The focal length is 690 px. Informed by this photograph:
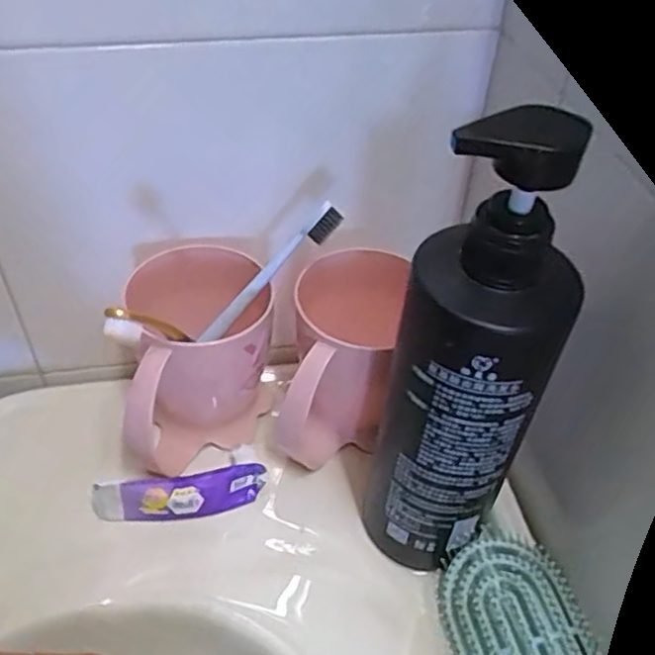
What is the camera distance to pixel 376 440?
468mm

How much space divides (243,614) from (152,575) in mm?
63

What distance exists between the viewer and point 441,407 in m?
0.32

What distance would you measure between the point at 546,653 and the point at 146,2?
376 mm

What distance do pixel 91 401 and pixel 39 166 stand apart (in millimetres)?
172

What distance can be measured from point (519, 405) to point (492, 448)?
3.3 cm

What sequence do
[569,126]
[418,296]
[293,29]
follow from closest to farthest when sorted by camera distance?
[569,126]
[418,296]
[293,29]

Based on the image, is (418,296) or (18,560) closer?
(418,296)

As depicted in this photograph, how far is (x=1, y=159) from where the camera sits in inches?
18.92

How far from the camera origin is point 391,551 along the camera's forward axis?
1.402 ft

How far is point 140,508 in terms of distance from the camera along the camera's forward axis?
42.8 centimetres

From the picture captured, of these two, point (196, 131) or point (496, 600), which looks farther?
point (196, 131)

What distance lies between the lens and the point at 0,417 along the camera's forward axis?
48.3cm

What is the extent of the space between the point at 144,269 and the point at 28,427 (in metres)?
0.14

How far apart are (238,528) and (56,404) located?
169mm

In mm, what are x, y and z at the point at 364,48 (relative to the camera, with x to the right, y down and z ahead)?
(22, -165, 408)

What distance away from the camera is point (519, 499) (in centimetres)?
43.8

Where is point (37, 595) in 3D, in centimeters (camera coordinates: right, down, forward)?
(-17.1, 15.8, 40.5)

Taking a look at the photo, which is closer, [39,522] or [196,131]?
[39,522]

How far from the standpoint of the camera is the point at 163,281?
1.552ft

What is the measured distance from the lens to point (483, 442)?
0.33 m

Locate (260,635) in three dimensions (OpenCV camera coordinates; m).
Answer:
(-0.038, 0.177, 0.394)

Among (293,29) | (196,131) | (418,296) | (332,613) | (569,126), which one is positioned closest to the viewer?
(569,126)
